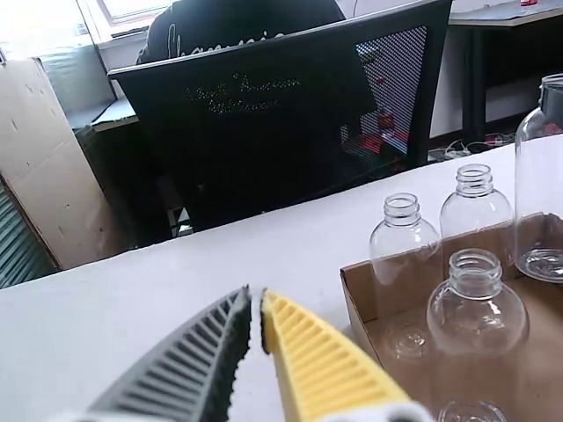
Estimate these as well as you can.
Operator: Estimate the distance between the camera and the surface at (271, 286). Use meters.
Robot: 0.390 meters
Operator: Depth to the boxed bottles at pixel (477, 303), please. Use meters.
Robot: 0.174 meters
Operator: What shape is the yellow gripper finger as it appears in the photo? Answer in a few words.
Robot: Tapered, roughly triangular
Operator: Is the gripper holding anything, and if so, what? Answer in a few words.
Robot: No, nothing
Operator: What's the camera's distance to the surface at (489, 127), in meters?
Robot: 2.466 meters
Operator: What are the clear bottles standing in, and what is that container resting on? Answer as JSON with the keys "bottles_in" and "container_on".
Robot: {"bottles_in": "open cardboard box", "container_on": "white table"}
